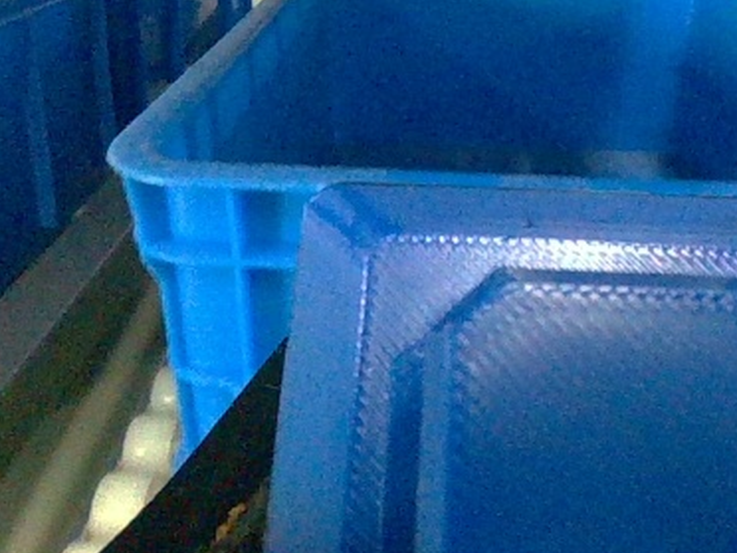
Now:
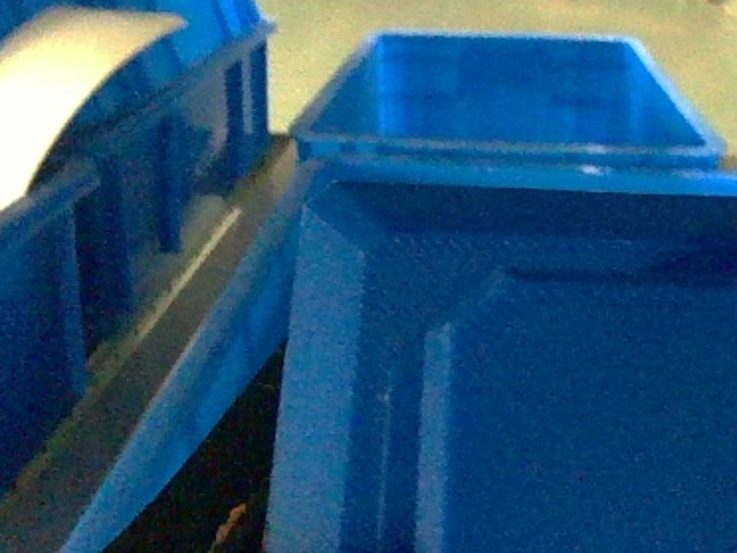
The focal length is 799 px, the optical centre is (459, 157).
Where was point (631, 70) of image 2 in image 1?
out of view
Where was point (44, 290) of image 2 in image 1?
[83, 59]
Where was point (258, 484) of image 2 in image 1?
on the gripper
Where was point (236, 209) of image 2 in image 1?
hidden
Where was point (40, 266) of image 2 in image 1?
[80, 36]
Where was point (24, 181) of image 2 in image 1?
out of view
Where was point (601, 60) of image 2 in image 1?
out of view
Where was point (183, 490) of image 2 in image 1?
on the gripper
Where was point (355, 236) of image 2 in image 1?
on the gripper
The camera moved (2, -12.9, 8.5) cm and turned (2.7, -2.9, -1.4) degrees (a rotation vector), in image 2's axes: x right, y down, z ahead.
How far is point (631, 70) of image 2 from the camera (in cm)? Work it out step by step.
In image 1: out of view, so can't triangulate
Depth ≈ 90.2 cm
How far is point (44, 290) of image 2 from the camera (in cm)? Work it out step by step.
In image 1: (83, 59)
Lens distortion: small
Without the rotation = (83, 59) rotated by (-2.7, 2.9, 1.4) degrees = (135, 90)
Shift in y = 90 − 290 = -200 px
Pixels from centre = 90 − 157 = -67 px
Depth = (focal length × move down − pixels from centre × move ahead) ÷ shift = (799 × (-12.9) − (-67) × 8.5) ÷ (-200) = (-10307.1 − (-569.5)) ÷ (-200) = -9737.6 ÷ (-200) = 48.7 cm
